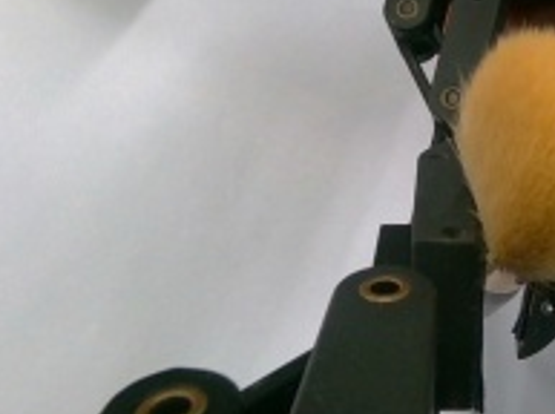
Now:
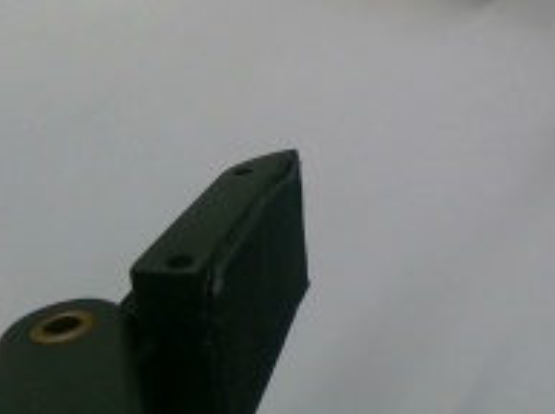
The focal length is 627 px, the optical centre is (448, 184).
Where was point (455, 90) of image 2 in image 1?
[94, 178]
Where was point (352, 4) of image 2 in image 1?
out of view
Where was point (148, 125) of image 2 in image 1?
out of view
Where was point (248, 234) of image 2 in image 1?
on the gripper
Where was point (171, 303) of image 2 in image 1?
on the gripper
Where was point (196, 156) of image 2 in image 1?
out of view
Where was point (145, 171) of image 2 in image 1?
out of view
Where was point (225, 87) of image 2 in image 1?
out of view
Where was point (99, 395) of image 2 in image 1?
on the gripper
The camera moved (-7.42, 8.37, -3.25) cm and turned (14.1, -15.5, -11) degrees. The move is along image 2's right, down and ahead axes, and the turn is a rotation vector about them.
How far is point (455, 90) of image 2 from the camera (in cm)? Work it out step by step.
Same point in image 1: (94, 178)
Lens distortion: small
Without the rotation = (94, 178) rotated by (-14.1, 15.5, 11) degrees = (281, 280)
Parallax in y = 280 - 90 = 190 px
Pixels from centre = 280 - 184 = 96 px
Depth = (focal length × move down - pixels from centre × move ahead) / parallax = (627 × 8.37 - 96 × (-3.25)) / 190 = (5247.99 - (-312)) / 190 = 5559.99 / 190 = 29.3 cm
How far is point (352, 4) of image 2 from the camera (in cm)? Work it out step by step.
Same point in image 1: out of view, so can't triangulate
Depth ≈ 33.3 cm
